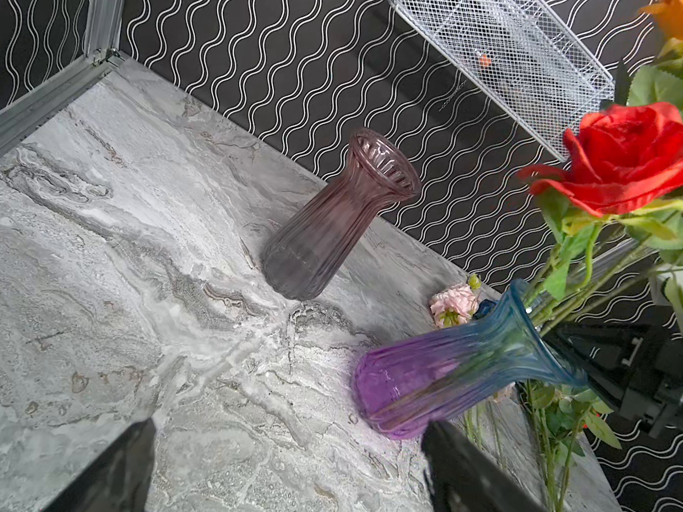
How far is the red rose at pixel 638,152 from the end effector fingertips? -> 24.7 cm
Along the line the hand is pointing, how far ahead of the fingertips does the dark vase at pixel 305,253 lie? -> 32.1 cm
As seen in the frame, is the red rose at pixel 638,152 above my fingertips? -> yes
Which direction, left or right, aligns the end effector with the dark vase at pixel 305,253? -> right
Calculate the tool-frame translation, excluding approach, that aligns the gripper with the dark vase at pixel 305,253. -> right: 1.5 cm and down: 10.3 cm
